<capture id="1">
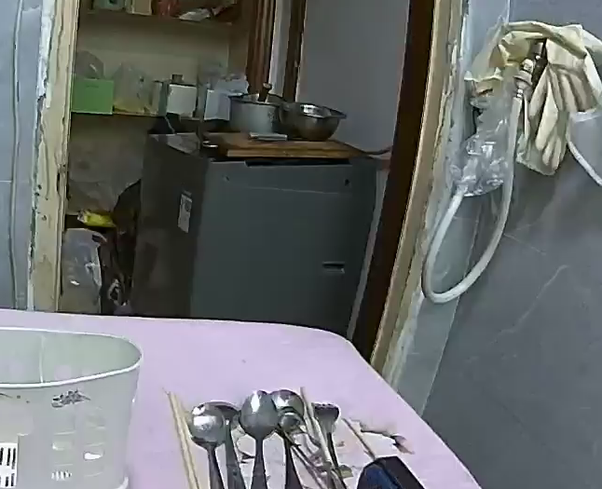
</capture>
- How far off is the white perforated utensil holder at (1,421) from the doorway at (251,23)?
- 2.055 metres
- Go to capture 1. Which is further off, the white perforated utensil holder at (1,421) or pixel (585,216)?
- pixel (585,216)
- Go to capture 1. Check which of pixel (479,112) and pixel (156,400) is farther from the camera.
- pixel (479,112)
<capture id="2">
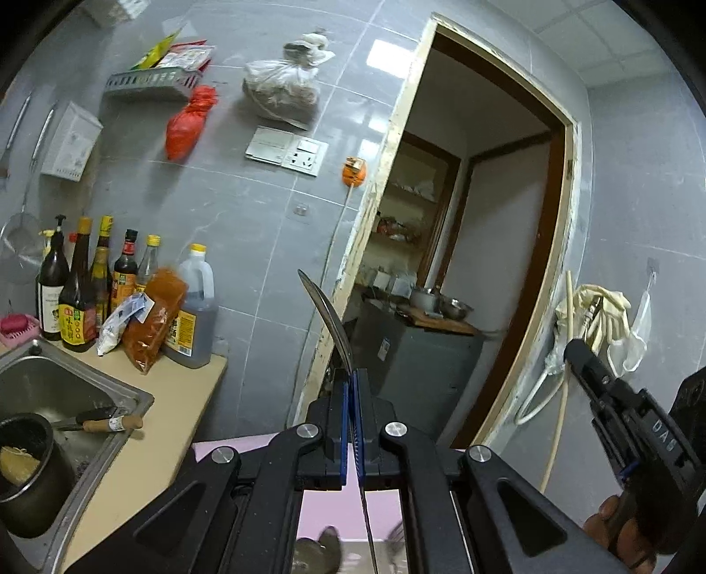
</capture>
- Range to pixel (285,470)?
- 0.062 metres
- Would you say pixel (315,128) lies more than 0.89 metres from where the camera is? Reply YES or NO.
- NO
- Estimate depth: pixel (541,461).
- 0.685 metres
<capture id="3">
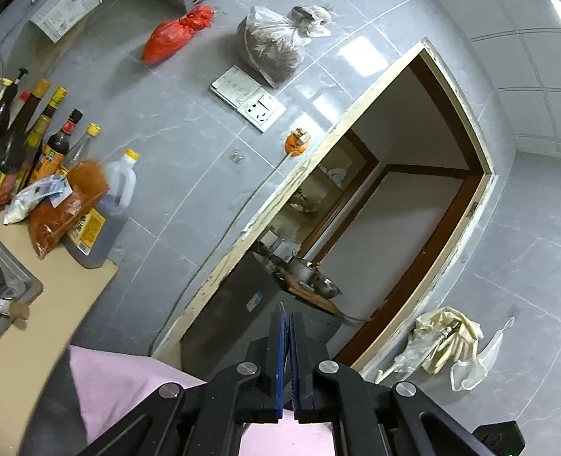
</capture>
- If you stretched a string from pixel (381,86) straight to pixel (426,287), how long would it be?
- 0.765 metres
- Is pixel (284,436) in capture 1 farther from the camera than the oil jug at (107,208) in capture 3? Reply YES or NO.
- YES
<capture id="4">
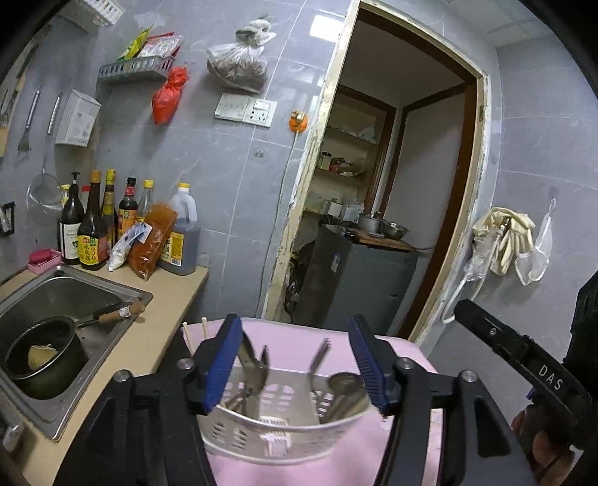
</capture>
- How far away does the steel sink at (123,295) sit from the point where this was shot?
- 0.410 metres
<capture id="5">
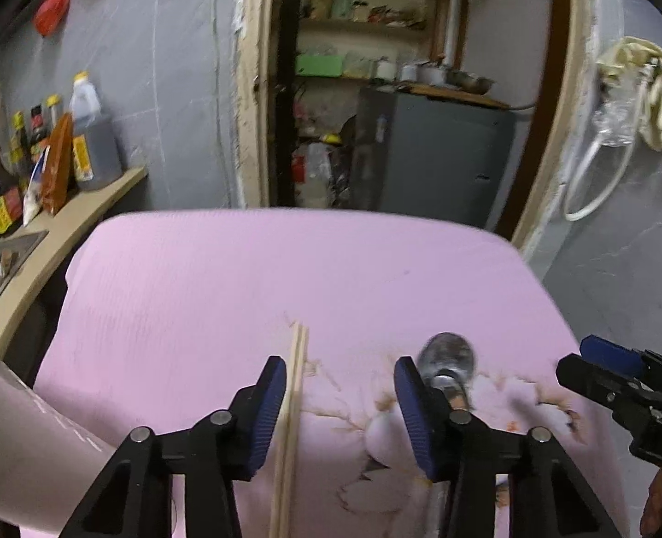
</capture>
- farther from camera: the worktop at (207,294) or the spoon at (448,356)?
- the worktop
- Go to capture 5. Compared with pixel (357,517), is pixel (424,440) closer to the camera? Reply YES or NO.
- YES
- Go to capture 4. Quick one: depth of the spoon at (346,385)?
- 0.223 metres
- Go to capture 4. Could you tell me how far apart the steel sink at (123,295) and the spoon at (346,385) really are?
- 0.484 metres
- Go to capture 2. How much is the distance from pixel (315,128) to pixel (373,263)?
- 1.528 metres
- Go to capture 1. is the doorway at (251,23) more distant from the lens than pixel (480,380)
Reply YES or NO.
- YES
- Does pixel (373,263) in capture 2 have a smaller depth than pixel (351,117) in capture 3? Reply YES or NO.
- NO
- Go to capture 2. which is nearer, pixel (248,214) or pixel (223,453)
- pixel (223,453)
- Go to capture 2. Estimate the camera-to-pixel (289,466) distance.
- 0.064 metres
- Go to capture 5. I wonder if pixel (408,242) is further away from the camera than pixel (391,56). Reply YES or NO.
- NO
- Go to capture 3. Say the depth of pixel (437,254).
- 0.913 metres
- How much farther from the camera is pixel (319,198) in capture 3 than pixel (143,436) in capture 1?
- 1.656 metres
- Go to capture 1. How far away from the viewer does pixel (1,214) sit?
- 0.787 metres
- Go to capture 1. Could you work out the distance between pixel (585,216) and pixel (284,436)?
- 0.679 metres
